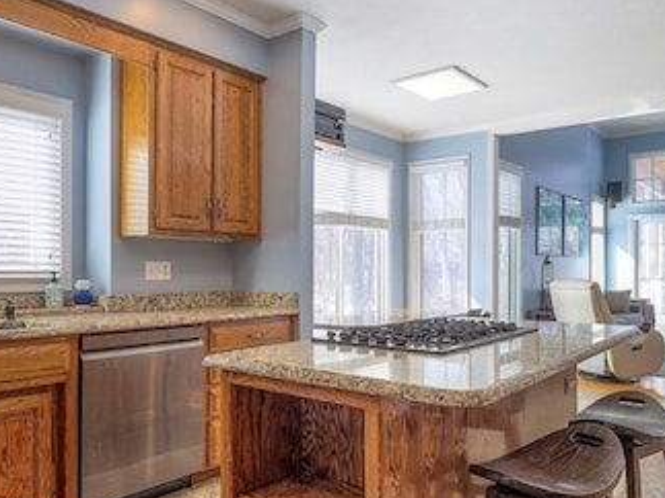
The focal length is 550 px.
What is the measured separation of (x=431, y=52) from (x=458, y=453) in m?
3.02

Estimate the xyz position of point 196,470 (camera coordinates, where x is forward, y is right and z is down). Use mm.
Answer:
(2953, -685, 1154)

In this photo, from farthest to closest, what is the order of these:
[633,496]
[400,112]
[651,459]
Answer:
[400,112]
[651,459]
[633,496]

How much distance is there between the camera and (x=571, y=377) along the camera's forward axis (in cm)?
217

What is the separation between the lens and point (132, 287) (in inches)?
133

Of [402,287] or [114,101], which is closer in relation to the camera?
[114,101]

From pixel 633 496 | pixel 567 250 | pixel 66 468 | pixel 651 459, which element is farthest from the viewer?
pixel 567 250

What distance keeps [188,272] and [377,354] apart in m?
2.27

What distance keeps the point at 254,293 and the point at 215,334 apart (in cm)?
64

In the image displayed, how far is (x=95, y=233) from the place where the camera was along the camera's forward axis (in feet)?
11.1

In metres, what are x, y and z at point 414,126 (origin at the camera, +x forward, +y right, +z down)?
(5.78, 0.89, -1.28)

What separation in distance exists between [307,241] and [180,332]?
0.93 m

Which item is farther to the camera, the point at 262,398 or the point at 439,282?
the point at 439,282

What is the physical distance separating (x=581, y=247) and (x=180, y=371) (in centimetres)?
684

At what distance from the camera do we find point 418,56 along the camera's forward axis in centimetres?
388

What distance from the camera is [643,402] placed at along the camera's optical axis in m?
1.89

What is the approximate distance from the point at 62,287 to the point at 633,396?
9.72 feet

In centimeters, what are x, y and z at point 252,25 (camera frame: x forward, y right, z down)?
(346, -45, -133)

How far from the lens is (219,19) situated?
3.33 m

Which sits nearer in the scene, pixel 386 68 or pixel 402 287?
pixel 386 68

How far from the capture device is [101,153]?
3.35m

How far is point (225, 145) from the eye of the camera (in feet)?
11.2

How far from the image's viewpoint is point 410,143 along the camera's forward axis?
20.2 feet
